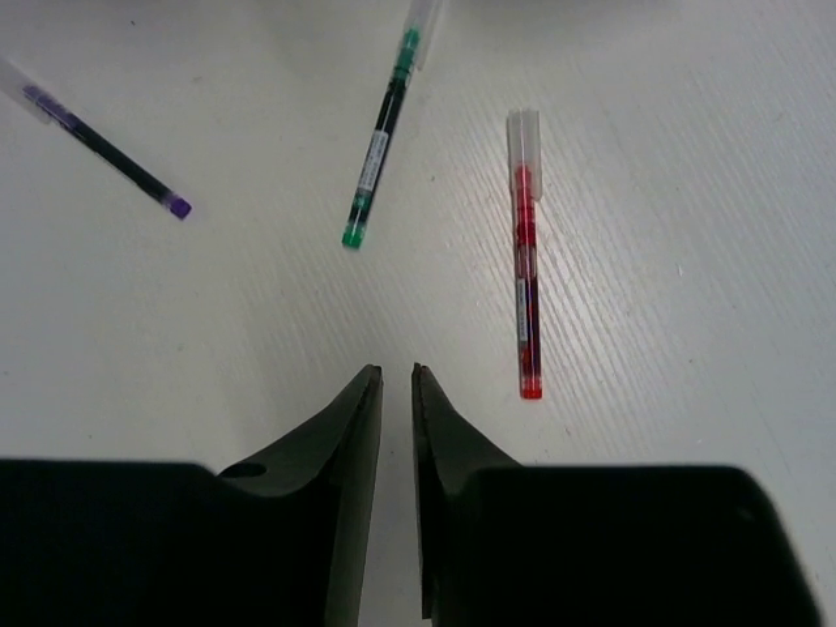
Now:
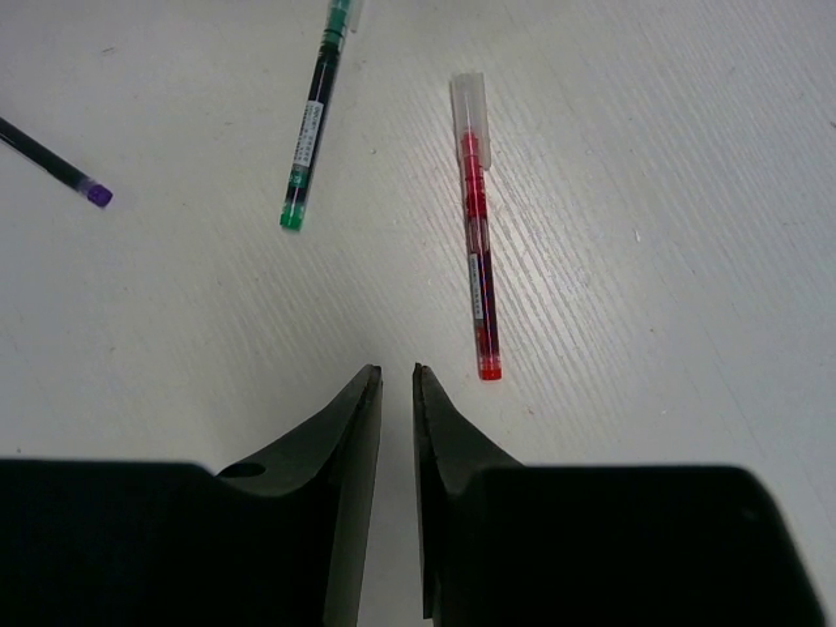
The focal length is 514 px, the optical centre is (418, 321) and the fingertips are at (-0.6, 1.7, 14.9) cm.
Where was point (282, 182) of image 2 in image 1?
[346, 203]
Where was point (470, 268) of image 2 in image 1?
[517, 292]
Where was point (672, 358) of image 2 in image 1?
[709, 389]
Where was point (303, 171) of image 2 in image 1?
[366, 195]
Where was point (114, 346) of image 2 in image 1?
[182, 346]
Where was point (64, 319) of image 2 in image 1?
[140, 318]
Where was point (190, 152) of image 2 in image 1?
[264, 172]
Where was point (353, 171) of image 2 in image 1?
[412, 196]
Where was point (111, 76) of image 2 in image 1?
[199, 101]
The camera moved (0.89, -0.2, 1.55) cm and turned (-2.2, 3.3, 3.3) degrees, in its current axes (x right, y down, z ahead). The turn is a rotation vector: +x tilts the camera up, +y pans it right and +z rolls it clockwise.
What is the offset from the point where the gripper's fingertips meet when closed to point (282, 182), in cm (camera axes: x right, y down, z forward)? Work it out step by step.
Match in image 1: (346, 203)
Lens distortion: small
With the camera's turn undone = (346, 203) rotated by (2.2, -3.3, -3.3) degrees = (307, 186)
Shift in x = 307 - 282 = 25 px
Pixels from centre = 307 - 418 = -111 px
Depth = (focal length * move right - pixels from centre * move ahead) / shift = (514 * 0.89 - (-111) * 1.55) / 25 = (457.46 - (-172.05)) / 25 = 629.51 / 25 = 25.2 cm
Right of the camera = (x - centre x) * depth / focal length = (282 - 418) * 25.2 / 514 = -6.7 cm
Down from the camera = (y - centre y) * depth / focal length = (182 - 321) * 25.2 / 514 = -6.8 cm
Offset = (right, down, depth) - fingertips = (-6.7, -6.8, 25.2) - (-0.6, 1.7, 14.9) = (-6.1, -8.5, 10.3) cm
Would closing now pinch that exact spot? no
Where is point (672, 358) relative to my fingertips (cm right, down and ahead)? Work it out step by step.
Match in image 1: (709, 389)
Lens distortion: small
With the camera's turn undone = (709, 389) rotated by (2.2, -3.3, -3.3) degrees = (673, 352)
Shift in y = 352 - 358 = -6 px, too small to triangulate
Estimated depth ≈ 23.7 cm
Right of the camera = (x - centre x) * depth / focal length = (672 - 418) * 23.7 / 514 = 11.7 cm
Down from the camera = (y - centre y) * depth / focal length = (358 - 321) * 23.7 / 514 = 1.7 cm
Offset = (right, down, depth) - fingertips = (11.7, 1.7, 23.7) - (-0.6, 1.7, 14.9) = (12.3, 0.0, 8.8) cm
Would closing now pinch that exact spot? no
